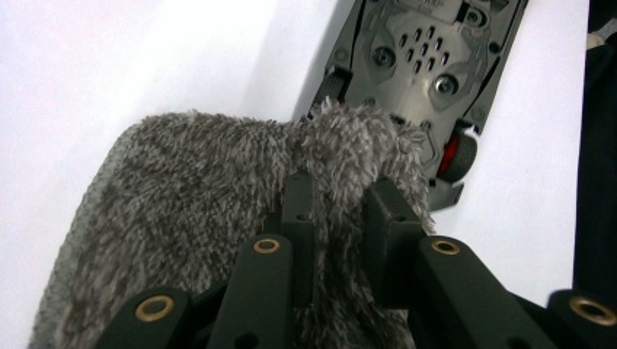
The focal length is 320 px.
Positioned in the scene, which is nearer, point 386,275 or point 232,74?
point 386,275

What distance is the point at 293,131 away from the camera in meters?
0.099

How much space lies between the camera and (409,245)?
7.5cm

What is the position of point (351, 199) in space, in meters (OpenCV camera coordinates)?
(0.012, 0.007, 0.091)

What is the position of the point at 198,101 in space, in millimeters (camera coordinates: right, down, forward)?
(-50, -34, 144)

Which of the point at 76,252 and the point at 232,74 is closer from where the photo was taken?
the point at 76,252

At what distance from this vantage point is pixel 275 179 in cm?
9.7

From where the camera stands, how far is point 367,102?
0.127m

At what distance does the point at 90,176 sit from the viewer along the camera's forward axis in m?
0.132

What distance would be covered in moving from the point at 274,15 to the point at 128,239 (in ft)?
0.404

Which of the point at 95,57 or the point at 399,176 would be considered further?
the point at 95,57

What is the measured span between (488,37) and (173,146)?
144mm

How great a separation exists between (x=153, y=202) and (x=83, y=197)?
0.053 metres

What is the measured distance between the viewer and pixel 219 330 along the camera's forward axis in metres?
0.049

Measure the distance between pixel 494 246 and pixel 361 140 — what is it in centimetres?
9.8

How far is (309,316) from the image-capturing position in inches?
3.34

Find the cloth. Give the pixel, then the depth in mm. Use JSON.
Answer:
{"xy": [202, 197], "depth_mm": 98}

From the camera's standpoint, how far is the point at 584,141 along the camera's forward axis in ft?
0.785
